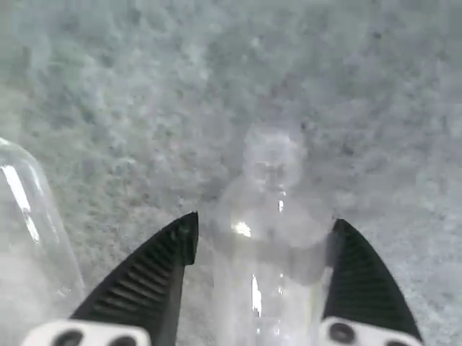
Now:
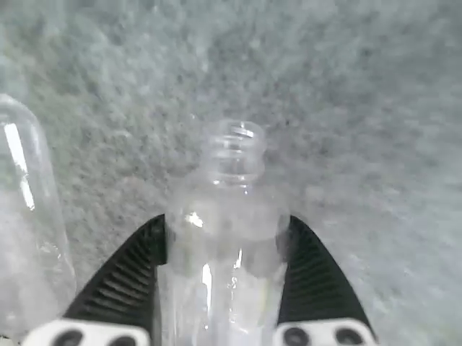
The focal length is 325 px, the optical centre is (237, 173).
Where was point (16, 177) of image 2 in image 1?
[23, 223]
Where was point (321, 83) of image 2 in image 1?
[333, 75]
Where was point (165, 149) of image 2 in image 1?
[174, 171]
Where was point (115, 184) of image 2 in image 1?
[127, 217]
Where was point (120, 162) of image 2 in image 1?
[129, 192]
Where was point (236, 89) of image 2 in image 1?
[240, 95]
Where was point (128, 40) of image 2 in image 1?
[119, 60]
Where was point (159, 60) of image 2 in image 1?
[155, 76]
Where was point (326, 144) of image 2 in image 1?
[348, 141]
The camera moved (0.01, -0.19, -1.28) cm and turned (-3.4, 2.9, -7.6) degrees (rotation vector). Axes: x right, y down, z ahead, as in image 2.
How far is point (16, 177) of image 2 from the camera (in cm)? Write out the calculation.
Match in image 1: (23, 223)
Lens distortion: small
Without the rotation = (23, 223) rotated by (3.4, -2.9, 7.6) degrees = (-4, 174)
Parallax in x = -4 - 16 = -20 px
Pixels from centre = -4 - 237 = -241 px
Depth = (focal length × move right - pixels from centre × move ahead) / parallax = (325 × 0.01 - (-241) × (-1.28)) / (-20) = (3.25 - 308.48) / (-20) = -305.23 / (-20) = 15.3 cm
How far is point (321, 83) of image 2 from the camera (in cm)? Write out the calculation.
Match in image 1: (333, 75)
Lens distortion: small
Without the rotation = (333, 75) rotated by (3.4, -2.9, 7.6) degrees = (330, 68)
Parallax in y = 68 - 83 = -15 px
Pixels from centre = 68 - 173 = -105 px
Depth = (focal length × move down - pixels from centre × move ahead) / parallax = (325 × (-0.19) - (-105) × (-1.28)) / (-15) = (-61.75 - 134.4) / (-15) = -196.15 / (-15) = 13.1 cm
